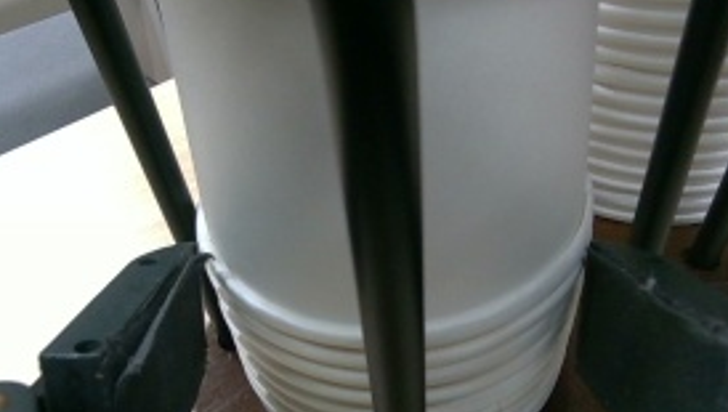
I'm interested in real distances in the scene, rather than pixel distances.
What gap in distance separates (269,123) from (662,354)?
0.193ft

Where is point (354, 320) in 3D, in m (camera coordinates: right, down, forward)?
(-0.001, 0.015, 0.073)

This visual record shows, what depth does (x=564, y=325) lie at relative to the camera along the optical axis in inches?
3.51

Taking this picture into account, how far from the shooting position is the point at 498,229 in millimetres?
69

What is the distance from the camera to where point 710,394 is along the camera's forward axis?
2.68 inches

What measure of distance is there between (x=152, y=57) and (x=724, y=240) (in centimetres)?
166.8

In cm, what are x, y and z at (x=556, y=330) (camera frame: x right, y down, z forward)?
(2.9, 1.9, 8.7)

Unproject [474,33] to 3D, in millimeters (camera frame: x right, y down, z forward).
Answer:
(10, -16, 55)

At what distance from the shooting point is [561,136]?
69mm

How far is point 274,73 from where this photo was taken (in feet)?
0.188

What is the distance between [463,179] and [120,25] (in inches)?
2.33

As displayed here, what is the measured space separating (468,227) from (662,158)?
0.050 m

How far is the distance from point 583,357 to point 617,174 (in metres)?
0.074

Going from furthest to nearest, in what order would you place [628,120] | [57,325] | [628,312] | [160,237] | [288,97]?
[160,237] > [57,325] > [628,120] > [628,312] > [288,97]

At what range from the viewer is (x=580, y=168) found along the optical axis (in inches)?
3.03

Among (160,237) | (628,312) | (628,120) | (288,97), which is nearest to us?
(288,97)

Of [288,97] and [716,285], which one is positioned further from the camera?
[716,285]

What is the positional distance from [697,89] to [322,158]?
0.062 metres

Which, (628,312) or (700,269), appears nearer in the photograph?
(628,312)

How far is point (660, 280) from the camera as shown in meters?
0.080

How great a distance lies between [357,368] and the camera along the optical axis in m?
0.077

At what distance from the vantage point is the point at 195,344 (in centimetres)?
9.0

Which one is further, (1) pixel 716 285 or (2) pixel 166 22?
(1) pixel 716 285
